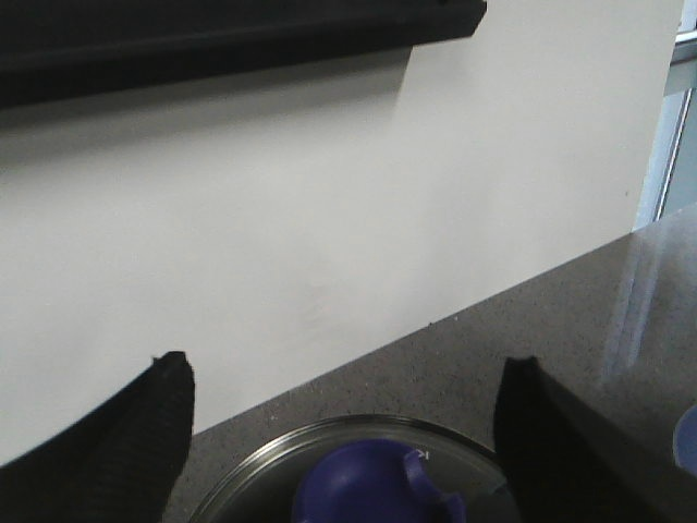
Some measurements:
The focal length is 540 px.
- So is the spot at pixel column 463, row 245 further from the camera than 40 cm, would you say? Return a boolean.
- true
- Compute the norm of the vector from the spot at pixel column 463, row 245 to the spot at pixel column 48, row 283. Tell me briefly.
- Somewhere around 38.0 cm.
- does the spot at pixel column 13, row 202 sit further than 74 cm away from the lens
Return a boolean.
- false
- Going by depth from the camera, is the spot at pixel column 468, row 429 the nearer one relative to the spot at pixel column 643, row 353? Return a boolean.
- true
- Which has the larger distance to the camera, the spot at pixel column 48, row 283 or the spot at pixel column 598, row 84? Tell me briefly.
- The farther one is the spot at pixel column 598, row 84.
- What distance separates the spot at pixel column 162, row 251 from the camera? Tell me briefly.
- The spot at pixel column 162, row 251 sits about 38.0 cm away.
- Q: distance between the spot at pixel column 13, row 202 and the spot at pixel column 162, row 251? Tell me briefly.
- About 9.5 cm, straight-line.
